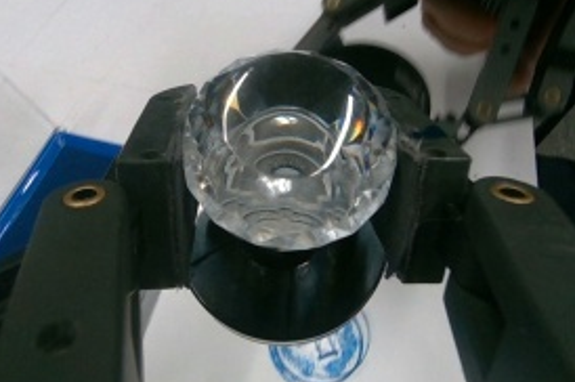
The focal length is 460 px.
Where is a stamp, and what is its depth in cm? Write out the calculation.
Location: (315, 364)
Edge pixels: (281, 373), (368, 342)
Span in the image = √((368 − 281)² + (373 − 342)²) = 92 px
Physical span ≈ 4.1 cm
Depth = focal length × physical span / span in the image = 460 × 4.1 / 92 = 20.5 cm
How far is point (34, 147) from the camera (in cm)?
27.6
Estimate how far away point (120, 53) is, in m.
0.32
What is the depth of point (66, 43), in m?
0.33
